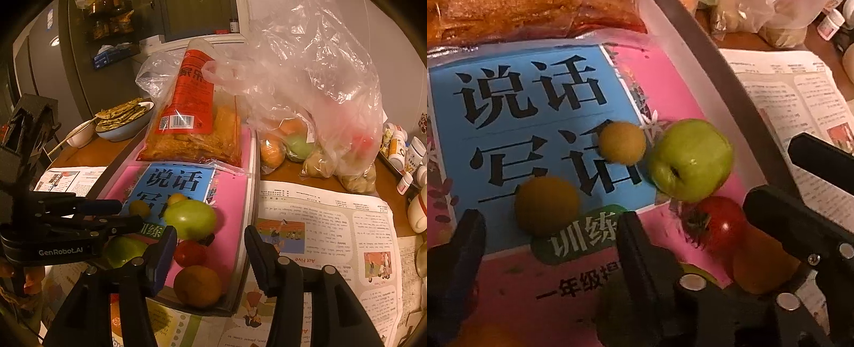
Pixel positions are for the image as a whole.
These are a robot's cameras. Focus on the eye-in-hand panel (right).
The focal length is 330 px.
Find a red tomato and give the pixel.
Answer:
[719, 225]

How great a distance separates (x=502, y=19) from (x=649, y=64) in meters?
0.10

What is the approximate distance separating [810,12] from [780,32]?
0.04m

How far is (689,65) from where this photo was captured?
223 millimetres

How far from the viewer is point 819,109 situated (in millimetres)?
314

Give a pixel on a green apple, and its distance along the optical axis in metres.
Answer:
(692, 159), 0.153 metres

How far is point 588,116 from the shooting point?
17.7 centimetres

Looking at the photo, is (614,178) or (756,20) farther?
(756,20)

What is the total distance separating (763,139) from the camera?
195 mm

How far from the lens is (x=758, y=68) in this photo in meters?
0.29

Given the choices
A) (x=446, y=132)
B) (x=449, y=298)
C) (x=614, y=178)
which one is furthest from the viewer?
(x=614, y=178)

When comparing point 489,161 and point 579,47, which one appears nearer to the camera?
point 489,161

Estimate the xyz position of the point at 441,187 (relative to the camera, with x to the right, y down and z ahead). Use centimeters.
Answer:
(-8.8, 0.8, 13.0)

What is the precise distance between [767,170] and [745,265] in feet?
0.21

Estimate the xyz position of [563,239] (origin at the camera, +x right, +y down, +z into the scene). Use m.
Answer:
(-0.034, 0.030, 0.146)

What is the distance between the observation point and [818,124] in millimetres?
300

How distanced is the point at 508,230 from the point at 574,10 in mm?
127

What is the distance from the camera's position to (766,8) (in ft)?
0.89

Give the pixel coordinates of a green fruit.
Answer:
[628,323]

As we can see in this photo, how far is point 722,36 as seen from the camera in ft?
0.94
